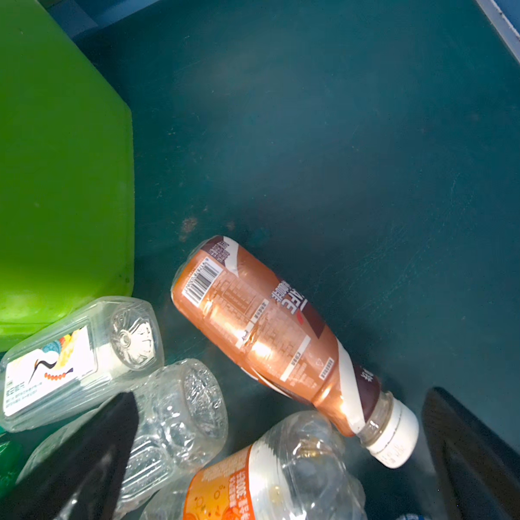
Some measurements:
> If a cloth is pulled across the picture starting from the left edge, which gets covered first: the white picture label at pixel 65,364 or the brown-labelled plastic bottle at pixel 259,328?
the white picture label
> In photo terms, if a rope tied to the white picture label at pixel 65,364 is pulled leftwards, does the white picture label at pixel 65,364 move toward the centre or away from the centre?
away from the centre
